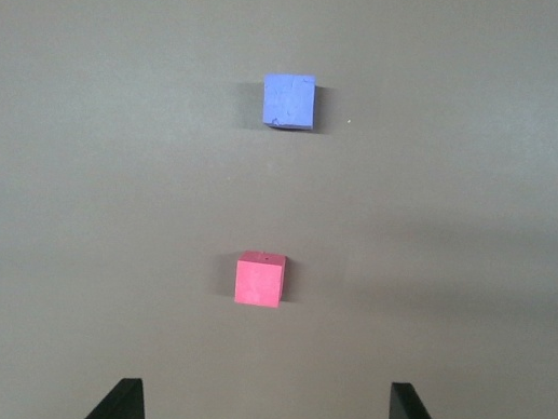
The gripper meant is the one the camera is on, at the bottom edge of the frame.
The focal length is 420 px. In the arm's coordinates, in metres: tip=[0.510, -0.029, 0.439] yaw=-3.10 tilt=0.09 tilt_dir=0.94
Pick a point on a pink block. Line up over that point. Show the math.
Pink block: at (260, 270)
Going straight down, the gripper lands at: (304, 241)
Offset right in the picture ≈ -0.056 m
Offset up in the picture ≈ -0.030 m
Picture right, in the arm's axes = (cos(yaw), sin(yaw)) = (cos(-3.10), sin(-3.10)) = (-0.999, -0.042)
Picture up, in the arm's axes = (-sin(yaw), cos(yaw)) = (0.042, -0.999)
Move = offset right · picture right + offset up · picture up = -0.056 · (-0.999, -0.042) + (-0.030) · (0.042, -0.999) = (0.055, 0.032) m
Target = tip + move = (0.510, -0.029) + (0.055, 0.032) = (0.565, 0.003) m
Distance to move = √(0.055² + 0.032²) = 0.064 m
Lined up already (within 0.02 m)? 0.064 ≥ 0.02, so no
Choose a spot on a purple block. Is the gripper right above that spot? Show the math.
Purple block: at (288, 94)
Going straight down, the gripper lands at: (304, 241)
Offset right in the picture ≈ -0.013 m
Offset up in the picture ≈ 0.191 m
Picture right, in the arm's axes = (cos(yaw), sin(yaw)) = (cos(-3.10), sin(-3.10)) = (-0.999, -0.042)
Picture up, in the arm's axes = (-sin(yaw), cos(yaw)) = (0.042, -0.999)
Move = offset right · picture right + offset up · picture up = -0.013 · (-0.999, -0.042) + 0.191 · (0.042, -0.999) = (0.021, -0.190) m
Target = tip + move = (0.510, -0.029) + (0.021, -0.190) = (0.531, -0.219) m
Distance to move = √(0.021² + (-0.190)²) = 0.191 m
Lined up (within 0.02 m)? 0.191 ≥ 0.02, so no
